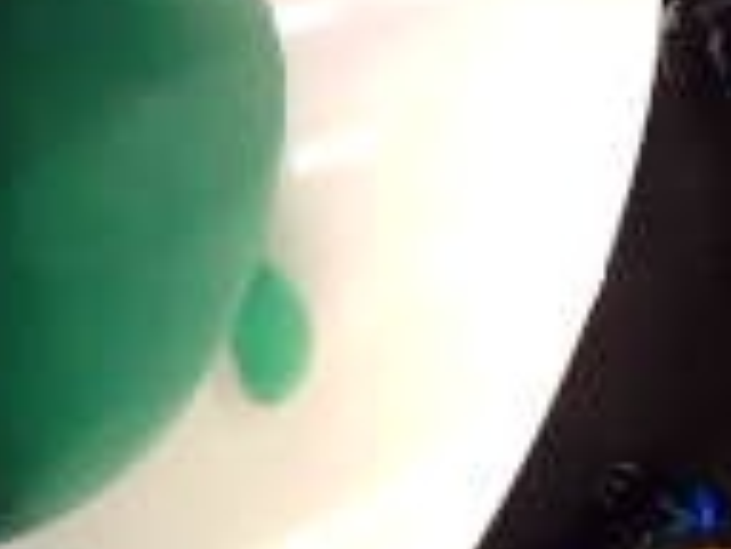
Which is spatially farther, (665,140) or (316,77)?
(665,140)

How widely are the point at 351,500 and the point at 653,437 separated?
1.258 m

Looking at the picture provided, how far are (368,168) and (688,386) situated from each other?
135.3cm

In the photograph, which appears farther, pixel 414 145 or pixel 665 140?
pixel 665 140

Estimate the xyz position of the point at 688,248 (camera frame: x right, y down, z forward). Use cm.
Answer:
(93.4, -9.6, 101.2)

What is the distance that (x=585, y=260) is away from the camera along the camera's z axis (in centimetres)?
12.9

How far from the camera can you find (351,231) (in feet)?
0.393

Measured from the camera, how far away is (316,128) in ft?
0.388

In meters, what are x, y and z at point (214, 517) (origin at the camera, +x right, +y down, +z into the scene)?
(-0.048, 0.067, 0.115)

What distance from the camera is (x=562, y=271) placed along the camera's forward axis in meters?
0.127

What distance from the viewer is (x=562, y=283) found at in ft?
0.418

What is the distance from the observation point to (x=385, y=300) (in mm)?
121

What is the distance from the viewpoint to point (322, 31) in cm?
11.8

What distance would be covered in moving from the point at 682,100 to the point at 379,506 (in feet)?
4.744

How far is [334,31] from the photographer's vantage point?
118 mm

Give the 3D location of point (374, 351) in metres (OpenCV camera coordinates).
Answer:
(0.002, 0.021, 0.120)

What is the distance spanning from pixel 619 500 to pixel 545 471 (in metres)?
0.270

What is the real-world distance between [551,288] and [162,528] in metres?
0.141

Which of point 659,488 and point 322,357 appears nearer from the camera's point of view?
point 322,357

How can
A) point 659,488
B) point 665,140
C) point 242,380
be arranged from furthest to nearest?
point 665,140 > point 659,488 > point 242,380

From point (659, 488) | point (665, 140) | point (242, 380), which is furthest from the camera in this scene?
point (665, 140)

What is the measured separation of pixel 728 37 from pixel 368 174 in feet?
4.927

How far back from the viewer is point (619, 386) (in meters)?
0.965
